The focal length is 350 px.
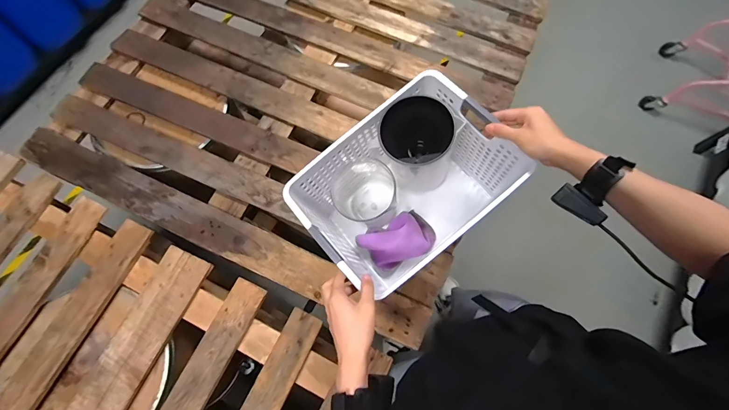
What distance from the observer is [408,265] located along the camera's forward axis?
29.70 inches

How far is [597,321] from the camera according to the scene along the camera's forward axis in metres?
1.147

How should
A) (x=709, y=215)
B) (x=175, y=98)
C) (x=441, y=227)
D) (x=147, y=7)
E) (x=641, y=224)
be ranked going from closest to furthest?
1. (x=709, y=215)
2. (x=641, y=224)
3. (x=441, y=227)
4. (x=175, y=98)
5. (x=147, y=7)

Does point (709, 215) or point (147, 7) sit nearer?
point (709, 215)

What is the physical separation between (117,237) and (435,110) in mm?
777

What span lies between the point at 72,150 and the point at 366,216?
2.525 feet

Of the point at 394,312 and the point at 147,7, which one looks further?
the point at 147,7

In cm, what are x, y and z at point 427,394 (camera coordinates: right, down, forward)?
(9.5, 28.8, 53.0)

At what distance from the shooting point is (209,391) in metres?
0.723

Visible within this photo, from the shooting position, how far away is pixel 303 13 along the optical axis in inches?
41.42

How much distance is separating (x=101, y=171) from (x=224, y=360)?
1.866ft

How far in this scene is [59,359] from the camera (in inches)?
29.18

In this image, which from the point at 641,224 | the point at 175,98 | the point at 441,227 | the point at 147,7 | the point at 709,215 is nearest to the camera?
the point at 709,215

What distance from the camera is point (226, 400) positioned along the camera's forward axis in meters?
1.193

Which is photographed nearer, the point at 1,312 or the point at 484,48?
the point at 1,312

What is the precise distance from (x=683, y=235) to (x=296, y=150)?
2.475 ft

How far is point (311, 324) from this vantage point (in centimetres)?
77.1

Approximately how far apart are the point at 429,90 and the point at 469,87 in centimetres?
39.5

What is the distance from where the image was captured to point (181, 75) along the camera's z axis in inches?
38.97

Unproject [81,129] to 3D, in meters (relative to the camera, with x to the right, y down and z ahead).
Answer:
(-0.746, -0.200, 0.921)

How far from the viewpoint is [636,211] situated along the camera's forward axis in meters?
0.450

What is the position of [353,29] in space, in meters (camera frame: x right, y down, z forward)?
(-0.034, -0.523, 1.037)

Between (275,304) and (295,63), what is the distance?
0.825 metres
